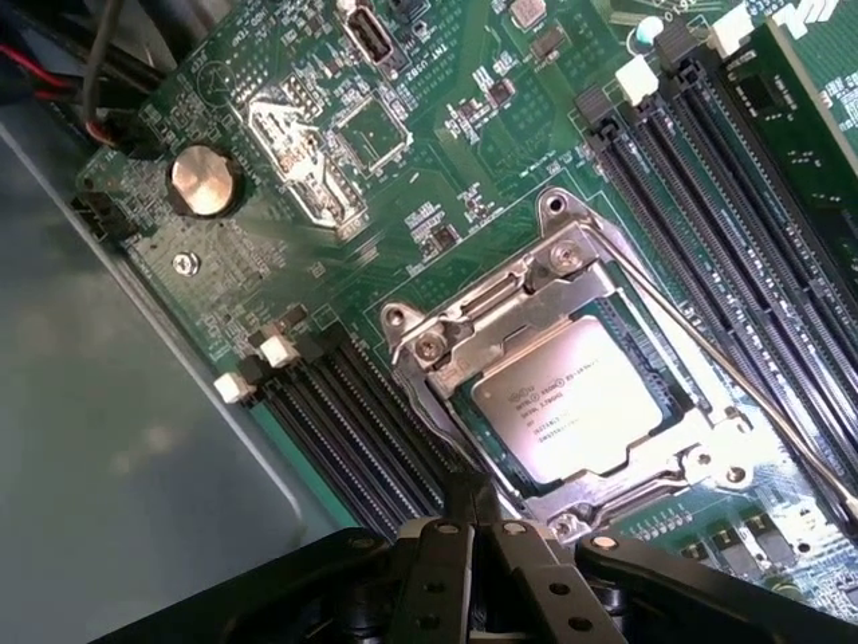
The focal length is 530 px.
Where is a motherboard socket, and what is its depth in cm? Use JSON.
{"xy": [590, 389], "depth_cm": 14.7}
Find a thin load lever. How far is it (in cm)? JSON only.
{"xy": [724, 362], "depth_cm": 14.4}
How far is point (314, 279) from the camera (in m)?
0.163
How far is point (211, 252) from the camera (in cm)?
16.7
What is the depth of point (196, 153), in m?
0.154
